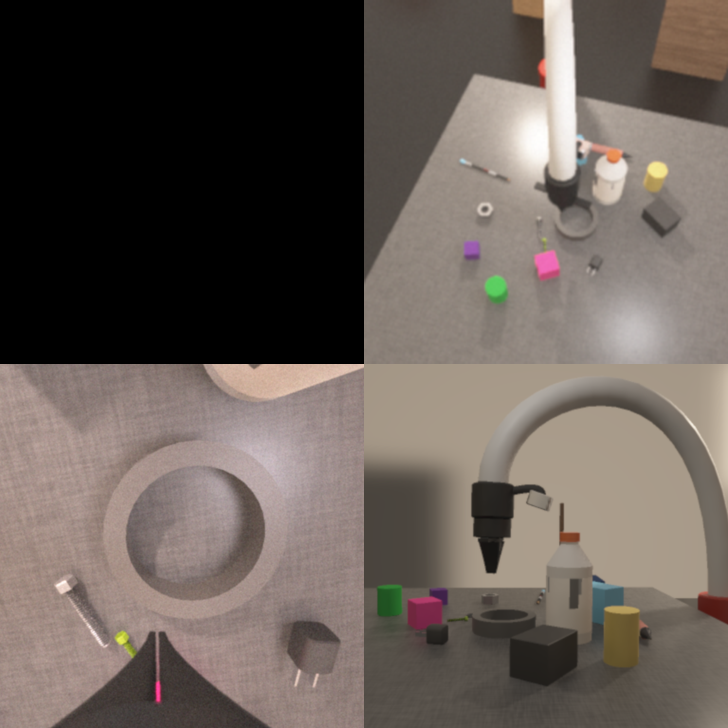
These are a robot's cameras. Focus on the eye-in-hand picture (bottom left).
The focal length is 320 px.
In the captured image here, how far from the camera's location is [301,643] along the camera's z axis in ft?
0.689

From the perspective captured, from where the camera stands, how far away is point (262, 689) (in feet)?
0.795

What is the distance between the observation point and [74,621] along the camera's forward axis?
0.209m

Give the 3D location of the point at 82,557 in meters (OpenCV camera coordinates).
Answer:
(-0.063, 0.007, 0.196)

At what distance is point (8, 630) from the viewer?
0.673ft

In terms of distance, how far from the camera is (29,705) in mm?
225

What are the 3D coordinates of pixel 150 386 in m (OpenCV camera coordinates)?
(-0.018, -0.085, 0.172)

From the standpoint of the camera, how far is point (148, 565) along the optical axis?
0.203 m

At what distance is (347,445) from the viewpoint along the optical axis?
195 millimetres

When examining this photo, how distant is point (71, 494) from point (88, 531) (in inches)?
0.95

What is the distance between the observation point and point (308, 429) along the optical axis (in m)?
0.189

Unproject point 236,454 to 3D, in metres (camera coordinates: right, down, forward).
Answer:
(0.026, -0.046, 0.165)

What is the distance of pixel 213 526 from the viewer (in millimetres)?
200

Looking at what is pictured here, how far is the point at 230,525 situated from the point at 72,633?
0.127 meters
